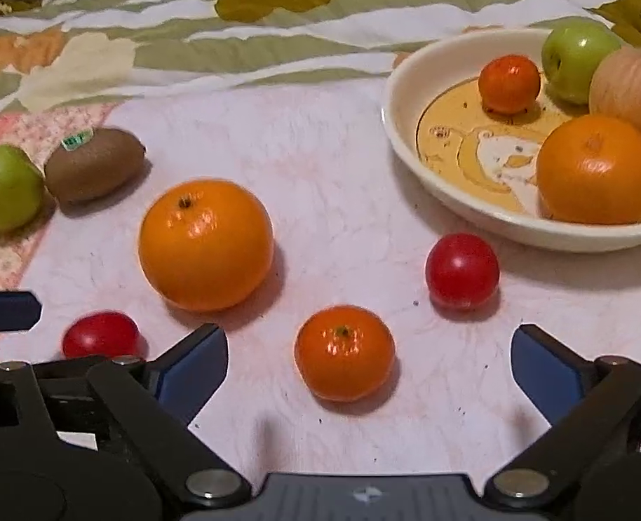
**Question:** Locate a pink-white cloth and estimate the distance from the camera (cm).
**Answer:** (344, 170), 29 centimeters

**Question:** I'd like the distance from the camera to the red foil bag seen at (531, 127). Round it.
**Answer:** no red foil bag in view

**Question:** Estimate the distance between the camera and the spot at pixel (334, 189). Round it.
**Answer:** roughly 28 centimeters

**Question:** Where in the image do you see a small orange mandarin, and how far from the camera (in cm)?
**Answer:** (344, 353), 18 centimeters

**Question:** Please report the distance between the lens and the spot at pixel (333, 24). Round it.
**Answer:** roughly 77 centimeters

